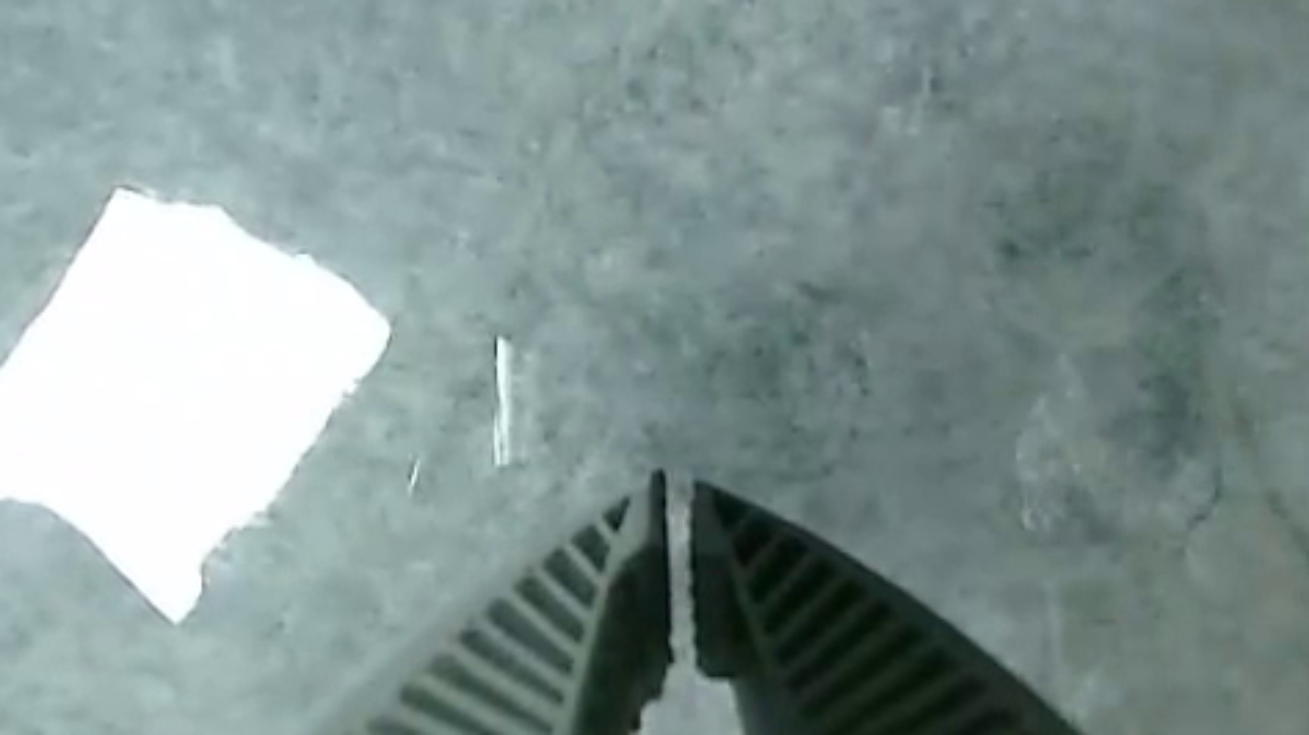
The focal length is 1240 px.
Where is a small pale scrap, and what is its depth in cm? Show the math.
Pixel: (194, 352)
Edge pixels: (75, 526), (267, 246)
Apparent size = √((267 - 75)² + (526 - 246)²) = 340 px
Real size ≈ 3.9 cm
Distance from the camera = focal length · real size / apparent size = 1240 · 3.9 / 340 = 14.2 cm
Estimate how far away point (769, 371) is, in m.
0.145
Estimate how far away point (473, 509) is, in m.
0.145
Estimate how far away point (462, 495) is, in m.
0.145
